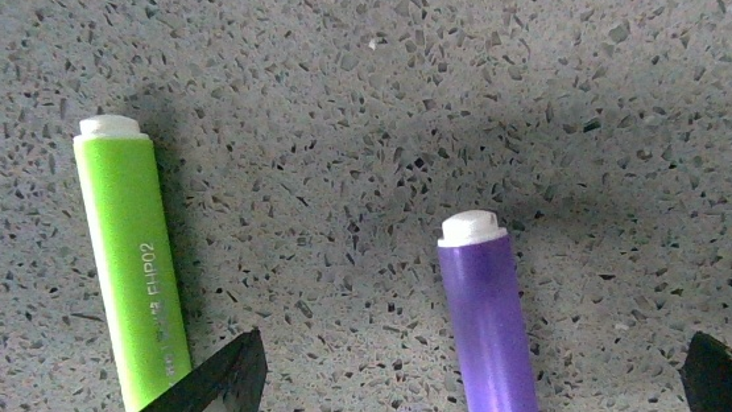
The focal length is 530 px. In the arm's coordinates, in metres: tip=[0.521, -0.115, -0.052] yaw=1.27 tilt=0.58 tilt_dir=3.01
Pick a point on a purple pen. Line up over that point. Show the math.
Purple pen: at (495, 369)
Where the gripper would land: (468, 345)
Error right in the picture ≈ 0.006 m
Error up in the picture ≈ -0.005 m
Picture right, in the arm's axes = (cos(yaw), sin(yaw)) = (cos(1.27), sin(1.27)) = (0.296, 0.955)
Picture up, in the arm's axes = (-sin(yaw), cos(yaw)) = (-0.955, 0.296)
Move = error right × picture right + error up × picture up = 0.006 × (0.296, 0.955) + (-0.005) × (-0.955, 0.296) = (0.007, 0.004) m
Target = tip + move = (0.521, -0.115) + (0.007, 0.004) = (0.528, -0.111) m
Distance to move = √(0.007² + 0.004²) = 0.008 m
Lined up already (within 0.02 m)? 0.008 < 0.02, so yes
